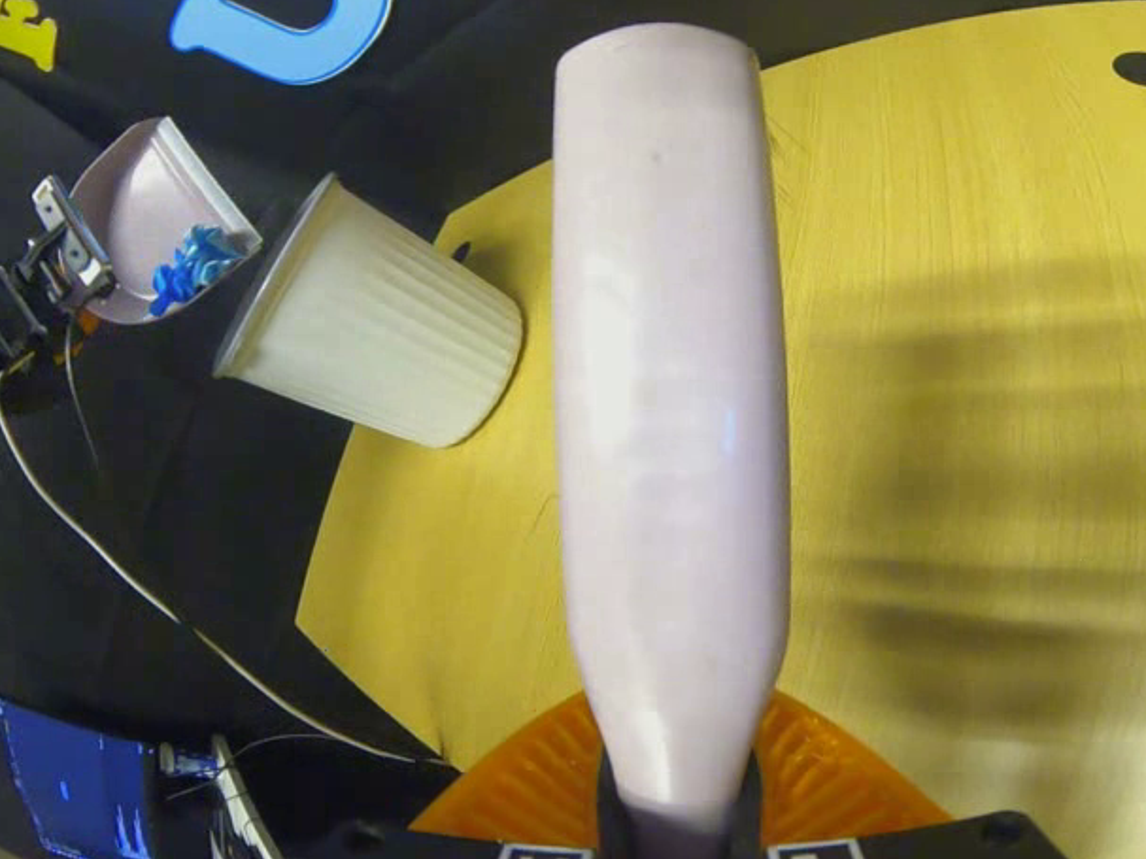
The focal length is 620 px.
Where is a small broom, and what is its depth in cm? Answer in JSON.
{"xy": [667, 427], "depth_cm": 8.7}
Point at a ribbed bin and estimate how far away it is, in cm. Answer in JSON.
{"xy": [376, 320], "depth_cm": 44.2}
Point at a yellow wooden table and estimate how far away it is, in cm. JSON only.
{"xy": [1109, 463], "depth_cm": 20.7}
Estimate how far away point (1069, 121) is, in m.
0.245
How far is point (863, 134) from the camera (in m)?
0.351
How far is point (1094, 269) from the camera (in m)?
0.228
